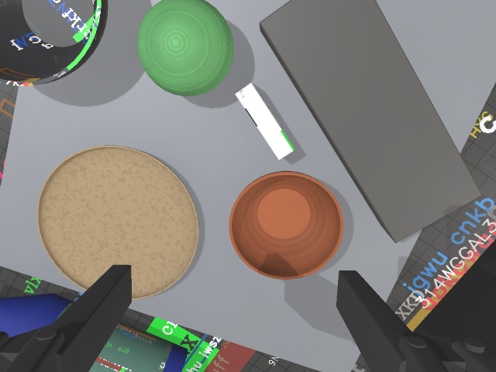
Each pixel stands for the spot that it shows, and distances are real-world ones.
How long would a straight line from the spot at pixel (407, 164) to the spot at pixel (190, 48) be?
17.1 cm
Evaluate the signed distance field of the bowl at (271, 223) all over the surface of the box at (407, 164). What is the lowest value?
2.0 cm
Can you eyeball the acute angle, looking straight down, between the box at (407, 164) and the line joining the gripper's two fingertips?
54°
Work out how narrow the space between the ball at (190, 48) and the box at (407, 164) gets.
2.0 cm
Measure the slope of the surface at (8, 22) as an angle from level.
54°
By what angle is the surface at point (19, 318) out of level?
55°
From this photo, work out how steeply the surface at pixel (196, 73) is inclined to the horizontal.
39°
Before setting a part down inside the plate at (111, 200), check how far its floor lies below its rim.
0.9 cm
